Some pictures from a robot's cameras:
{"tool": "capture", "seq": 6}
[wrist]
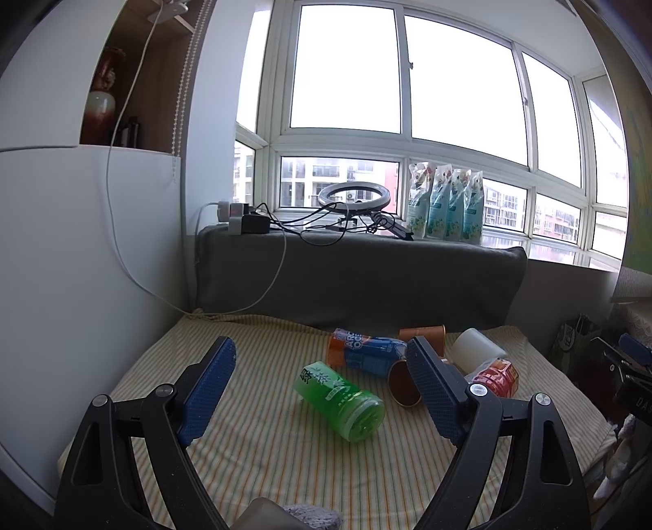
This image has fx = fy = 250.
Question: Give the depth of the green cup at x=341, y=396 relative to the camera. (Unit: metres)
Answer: 0.267 metres.

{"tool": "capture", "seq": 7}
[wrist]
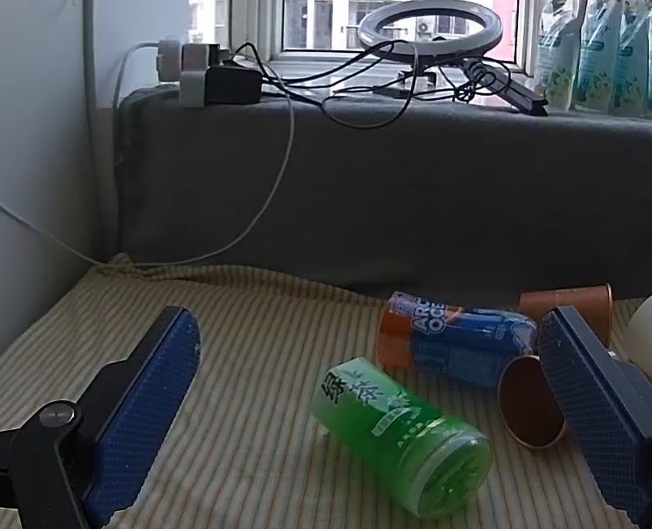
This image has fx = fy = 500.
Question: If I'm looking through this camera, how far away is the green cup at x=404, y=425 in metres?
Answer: 0.287 metres.

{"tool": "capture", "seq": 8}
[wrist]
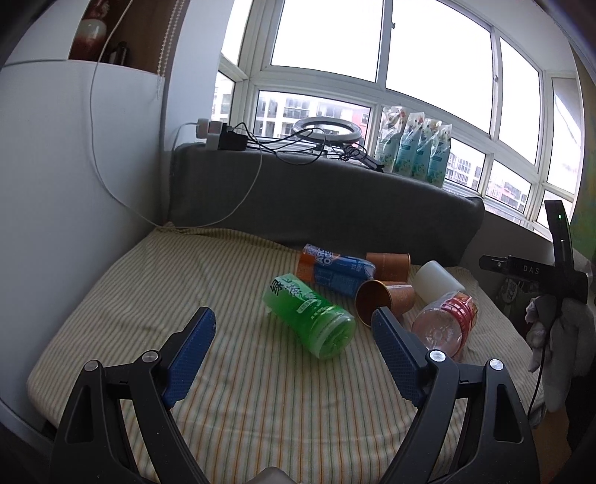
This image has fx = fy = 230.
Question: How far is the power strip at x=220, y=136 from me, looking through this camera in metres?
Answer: 0.459 metres.

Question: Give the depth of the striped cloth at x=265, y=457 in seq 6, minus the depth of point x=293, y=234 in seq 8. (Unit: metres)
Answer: -0.305 metres.

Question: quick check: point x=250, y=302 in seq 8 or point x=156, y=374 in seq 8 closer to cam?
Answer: Point x=156, y=374 in seq 8.

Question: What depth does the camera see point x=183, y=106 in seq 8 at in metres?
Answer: 0.496 metres.

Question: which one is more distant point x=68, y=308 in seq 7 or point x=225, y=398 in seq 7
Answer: Point x=68, y=308 in seq 7.

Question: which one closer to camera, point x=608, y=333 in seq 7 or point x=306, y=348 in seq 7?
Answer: Point x=608, y=333 in seq 7.

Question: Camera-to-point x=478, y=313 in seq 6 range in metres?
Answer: 0.541 metres.

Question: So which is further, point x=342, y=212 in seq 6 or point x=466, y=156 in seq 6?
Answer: Point x=466, y=156 in seq 6.

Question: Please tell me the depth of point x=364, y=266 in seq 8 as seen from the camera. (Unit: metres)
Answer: 0.351 metres.

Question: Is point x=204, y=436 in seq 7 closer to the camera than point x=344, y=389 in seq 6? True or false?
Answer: False.

